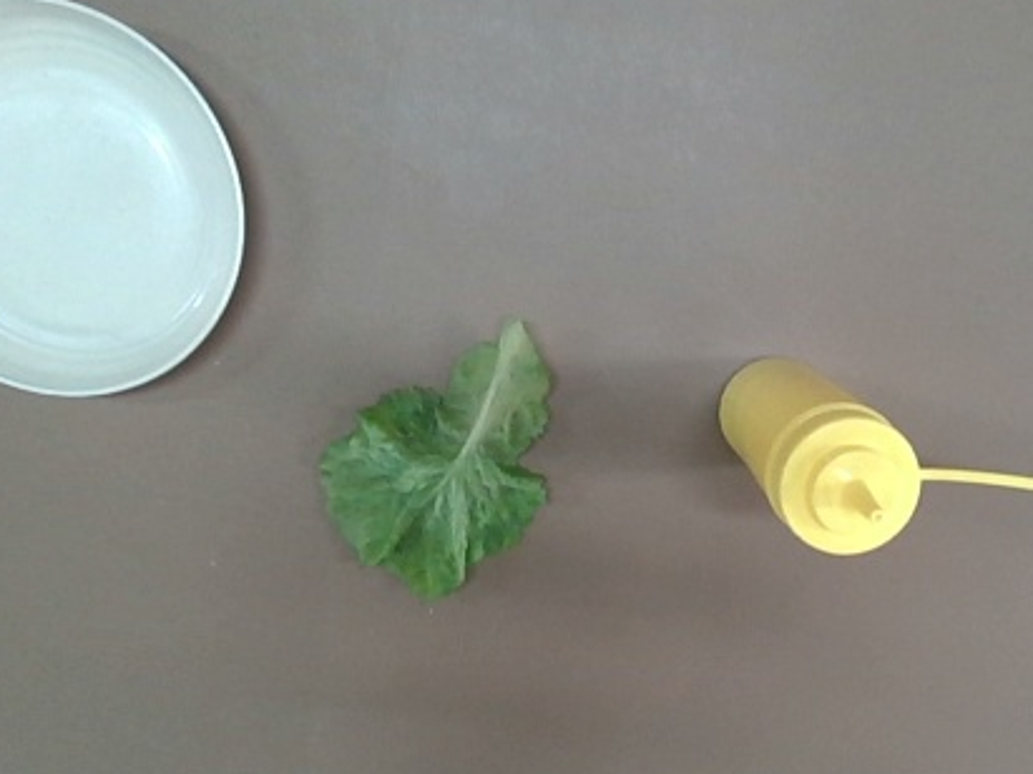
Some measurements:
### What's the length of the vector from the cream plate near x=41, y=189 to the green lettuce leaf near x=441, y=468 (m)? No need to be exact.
roughly 0.26m

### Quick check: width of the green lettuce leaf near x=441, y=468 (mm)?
roughly 141mm

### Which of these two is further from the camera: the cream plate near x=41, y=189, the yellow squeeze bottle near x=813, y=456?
the cream plate

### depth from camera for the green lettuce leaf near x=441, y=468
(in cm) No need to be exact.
roughly 55cm

